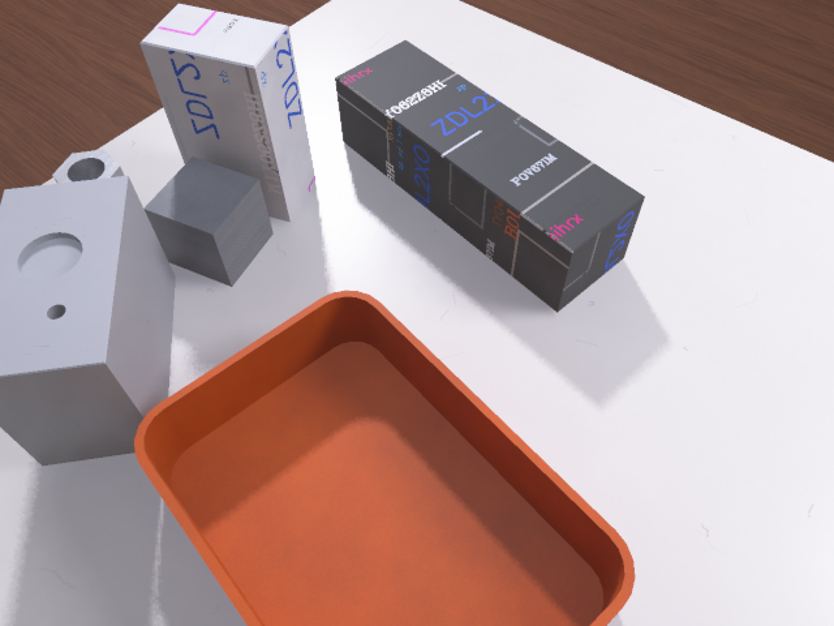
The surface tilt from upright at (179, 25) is 90°.
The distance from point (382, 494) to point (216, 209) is 16 cm.
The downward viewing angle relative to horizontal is 54°.
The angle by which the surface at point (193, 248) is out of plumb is 0°.
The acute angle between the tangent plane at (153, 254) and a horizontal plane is 90°.
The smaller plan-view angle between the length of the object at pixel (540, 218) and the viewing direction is 41°.
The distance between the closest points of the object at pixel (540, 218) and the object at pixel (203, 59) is 3 cm.
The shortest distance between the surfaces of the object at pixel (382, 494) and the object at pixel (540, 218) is 8 cm.
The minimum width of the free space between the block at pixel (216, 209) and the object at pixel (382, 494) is 6 cm.
